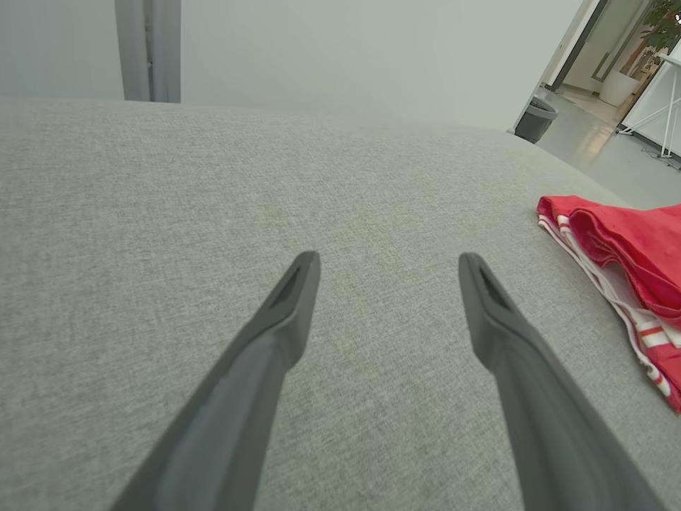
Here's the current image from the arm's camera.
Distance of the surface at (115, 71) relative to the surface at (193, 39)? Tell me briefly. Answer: roughly 11.6 centimeters
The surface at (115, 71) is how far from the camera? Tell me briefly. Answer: Roughly 49.2 centimeters from the viewpoint.
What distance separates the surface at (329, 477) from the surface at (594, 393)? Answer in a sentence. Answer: I'd say 14.6 centimeters.
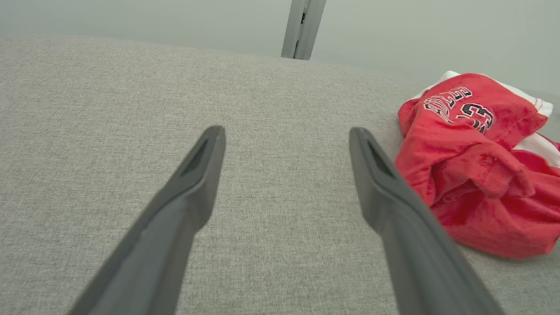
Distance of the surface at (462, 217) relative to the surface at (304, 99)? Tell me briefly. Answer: roughly 18.4 centimeters
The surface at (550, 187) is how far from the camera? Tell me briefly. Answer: Roughly 23.3 centimeters from the viewpoint.
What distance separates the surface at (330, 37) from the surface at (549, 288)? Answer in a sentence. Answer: I'd say 62.9 centimeters.
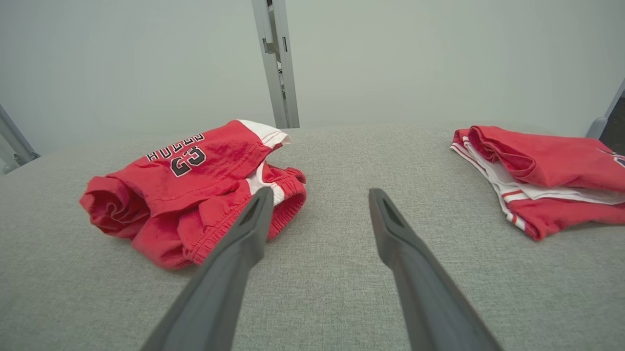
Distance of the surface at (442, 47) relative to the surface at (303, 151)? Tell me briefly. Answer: roughly 53.6 centimeters
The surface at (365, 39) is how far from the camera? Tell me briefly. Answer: Roughly 62.3 centimeters from the viewpoint.
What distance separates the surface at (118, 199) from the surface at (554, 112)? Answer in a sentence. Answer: I'd say 103.5 centimeters.
